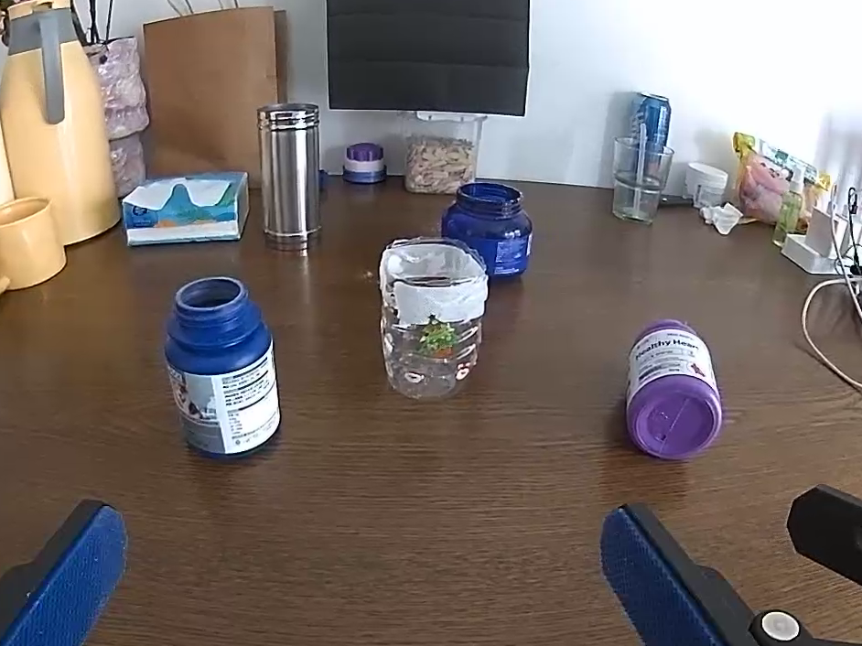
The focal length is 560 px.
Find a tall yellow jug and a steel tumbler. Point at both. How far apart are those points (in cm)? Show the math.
Tall yellow jug: at (58, 124), depth ~ 53.6 cm
Steel tumbler: at (288, 171), depth ~ 54.5 cm
Difference across the image ~ 27.9 cm
Depth difference = 54.5 - 53.6 = 0.9 cm
Distance = sqrt(difference across the image**2 + depth difference**2) = sqrt(27.9**2 + 0.9**2) = 27.9 cm
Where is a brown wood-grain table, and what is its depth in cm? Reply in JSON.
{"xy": [365, 583], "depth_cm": 25.7}
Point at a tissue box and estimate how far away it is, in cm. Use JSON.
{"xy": [184, 209], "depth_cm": 56.7}
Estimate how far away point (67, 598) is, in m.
0.079
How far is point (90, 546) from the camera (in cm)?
9.0
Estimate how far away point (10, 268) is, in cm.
50.3
